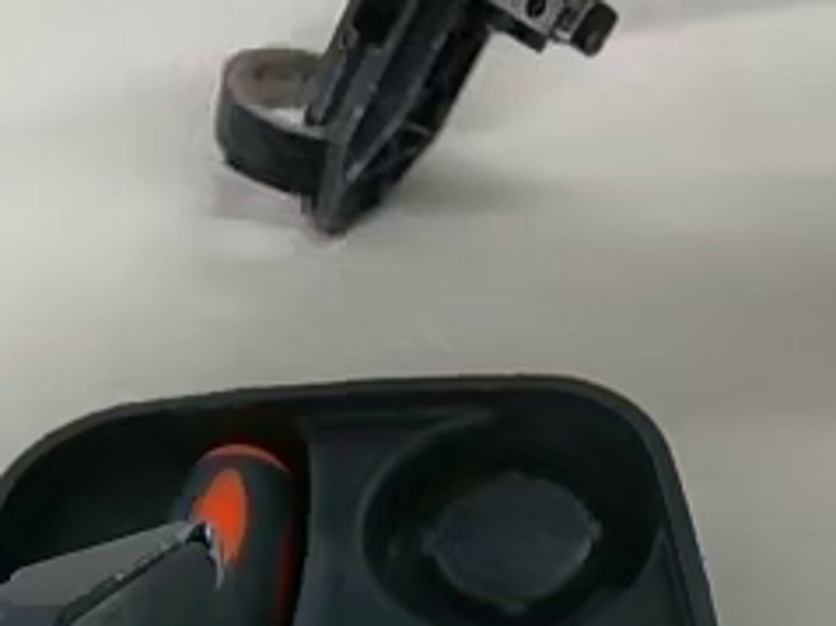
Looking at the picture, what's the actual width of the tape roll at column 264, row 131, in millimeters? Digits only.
23
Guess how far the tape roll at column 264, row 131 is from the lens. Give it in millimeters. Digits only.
354
